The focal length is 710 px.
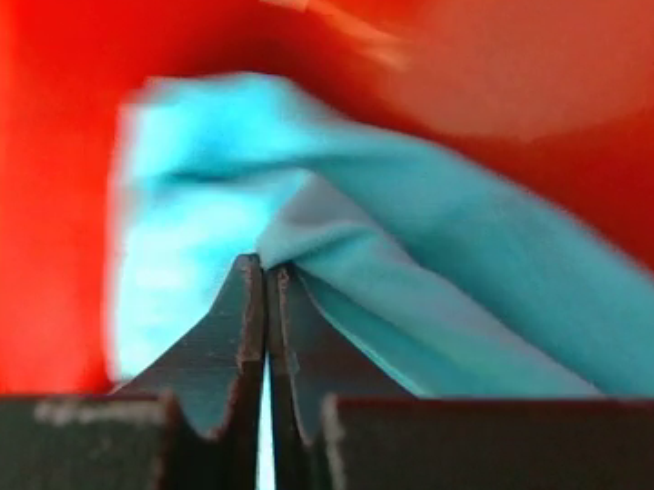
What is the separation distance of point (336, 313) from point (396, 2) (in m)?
0.069

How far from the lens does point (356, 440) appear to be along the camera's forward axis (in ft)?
0.112

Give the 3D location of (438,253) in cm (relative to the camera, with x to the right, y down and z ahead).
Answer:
(2.3, 0.1, 14.9)

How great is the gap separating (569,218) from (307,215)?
0.051 m

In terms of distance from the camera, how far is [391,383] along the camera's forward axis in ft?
0.287

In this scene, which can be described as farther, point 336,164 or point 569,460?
point 336,164

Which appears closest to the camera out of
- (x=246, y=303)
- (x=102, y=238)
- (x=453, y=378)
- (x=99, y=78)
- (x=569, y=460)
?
(x=569, y=460)

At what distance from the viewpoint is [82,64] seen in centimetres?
15.6

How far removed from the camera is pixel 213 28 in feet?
0.543

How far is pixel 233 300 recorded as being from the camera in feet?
0.389

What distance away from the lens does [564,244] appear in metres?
0.142

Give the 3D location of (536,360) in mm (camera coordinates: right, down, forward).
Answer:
(39, 21, 138)

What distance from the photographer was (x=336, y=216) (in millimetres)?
148

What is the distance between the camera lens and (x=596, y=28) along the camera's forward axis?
13.0 cm

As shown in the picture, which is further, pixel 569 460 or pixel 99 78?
pixel 99 78

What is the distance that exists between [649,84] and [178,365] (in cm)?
9.5

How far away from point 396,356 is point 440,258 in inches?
0.89

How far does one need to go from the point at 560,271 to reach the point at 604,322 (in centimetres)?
1.2

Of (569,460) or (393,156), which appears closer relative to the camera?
(569,460)

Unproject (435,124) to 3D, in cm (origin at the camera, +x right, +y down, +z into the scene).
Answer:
(2.4, -2.7, 15.7)

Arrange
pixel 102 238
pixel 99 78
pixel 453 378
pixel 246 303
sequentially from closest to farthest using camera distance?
pixel 246 303 → pixel 453 378 → pixel 99 78 → pixel 102 238

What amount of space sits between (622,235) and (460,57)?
0.048 metres

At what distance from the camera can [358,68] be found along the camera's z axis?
16.5cm
